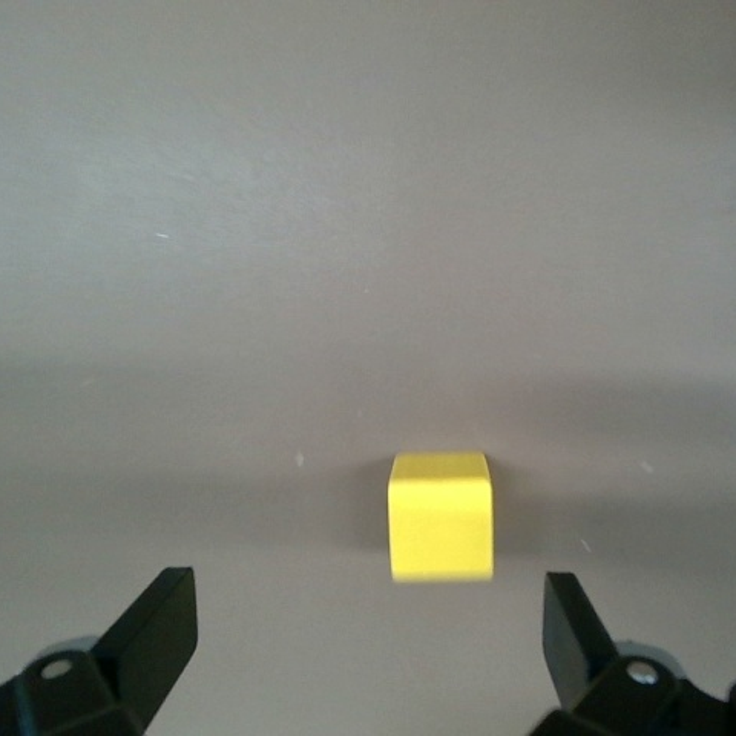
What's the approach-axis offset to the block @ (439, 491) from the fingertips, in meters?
0.112 meters.
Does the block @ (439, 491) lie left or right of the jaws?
Right.
